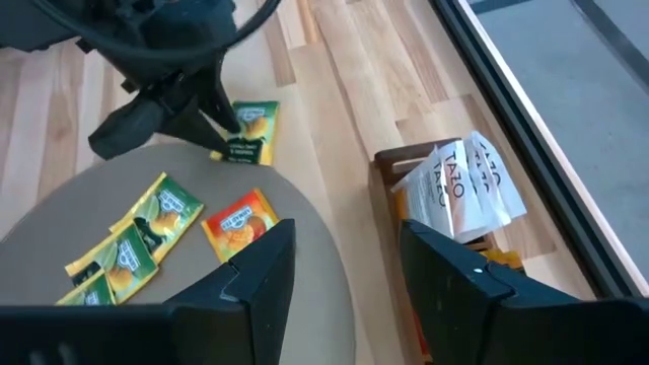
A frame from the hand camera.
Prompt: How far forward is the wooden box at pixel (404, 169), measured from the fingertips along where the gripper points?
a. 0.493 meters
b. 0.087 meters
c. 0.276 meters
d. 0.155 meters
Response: d.

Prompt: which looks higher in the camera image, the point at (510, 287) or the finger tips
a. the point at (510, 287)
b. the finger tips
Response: b.

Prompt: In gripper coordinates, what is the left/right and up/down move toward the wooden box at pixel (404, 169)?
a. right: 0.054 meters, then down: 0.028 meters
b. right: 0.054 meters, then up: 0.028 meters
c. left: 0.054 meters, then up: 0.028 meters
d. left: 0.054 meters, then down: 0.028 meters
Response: a.

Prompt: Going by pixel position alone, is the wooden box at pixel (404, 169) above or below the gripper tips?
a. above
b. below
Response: a.

